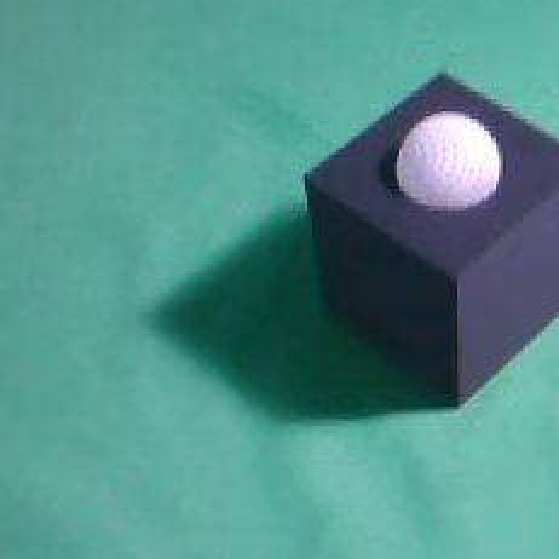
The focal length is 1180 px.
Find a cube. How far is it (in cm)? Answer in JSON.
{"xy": [451, 250], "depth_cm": 43.2}
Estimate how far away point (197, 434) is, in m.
0.478
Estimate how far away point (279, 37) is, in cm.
63.4
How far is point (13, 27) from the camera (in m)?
0.641
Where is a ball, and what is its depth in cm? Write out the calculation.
Pixel: (446, 163)
Edges: (395, 160), (502, 160)
Apparent size = 502 - 395 = 107 px
Physical size ≈ 4.0 cm
Depth = focal length * physical size / apparent size = 1180 * 4.0 / 107 = 44.1 cm
